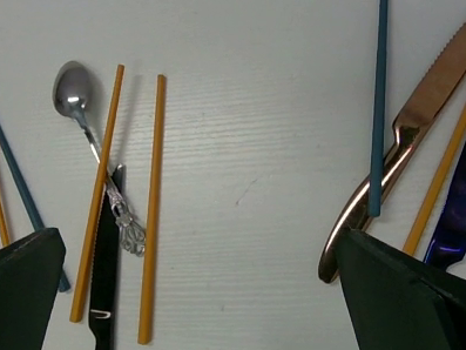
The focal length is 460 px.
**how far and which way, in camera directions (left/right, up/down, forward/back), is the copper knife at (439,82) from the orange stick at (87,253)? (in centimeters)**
right: 21.9, up: 10.9, back: 5.9

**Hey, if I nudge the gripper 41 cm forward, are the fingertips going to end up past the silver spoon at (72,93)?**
Yes.

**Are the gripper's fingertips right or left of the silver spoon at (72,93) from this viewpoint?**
right

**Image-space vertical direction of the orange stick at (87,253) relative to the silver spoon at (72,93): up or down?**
down

